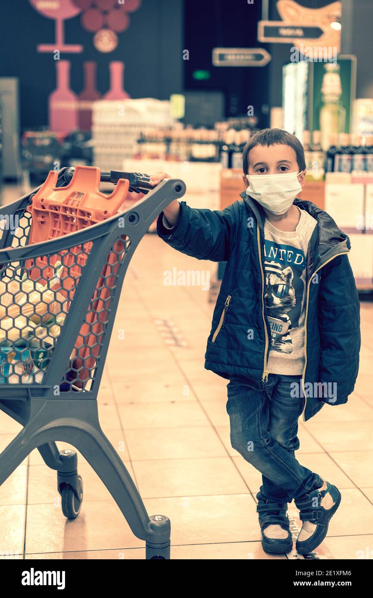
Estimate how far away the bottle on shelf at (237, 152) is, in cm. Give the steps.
Edges: (238, 131), (236, 169)
Real size ~ 32.2 cm
Size in pixels = sqrt((238 - 236)**2 + (169 - 131)**2) = 38 px
Focal length ~ 750 px
Depth = focal length * real size / size in pixels = 750 * 32.2 / 38 = 635.5 cm
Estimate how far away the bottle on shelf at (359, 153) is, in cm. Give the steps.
Edges: (361, 135), (359, 171)
Real size ~ 31.8 cm
Size in pixels = sqrt((361 - 359)**2 + (171 - 135)**2) = 36 px
Depth = focal length * real size / size in pixels = 750 * 31.8 / 36 = 662.5 cm
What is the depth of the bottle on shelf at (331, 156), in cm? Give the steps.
Edges: (333, 132), (329, 171)
Real size ~ 34.6 cm
Size in pixels = sqrt((333 - 329)**2 + (171 - 132)**2) = 39 px
Depth = focal length * real size / size in pixels = 750 * 34.6 / 39 = 665.4 cm
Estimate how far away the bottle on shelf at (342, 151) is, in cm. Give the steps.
Edges: (342, 134), (340, 172)
Real size ~ 33.3 cm
Size in pixels = sqrt((342 - 340)**2 + (172 - 134)**2) = 38 px
Depth = focal length * real size / size in pixels = 750 * 33.3 / 38 = 657.2 cm
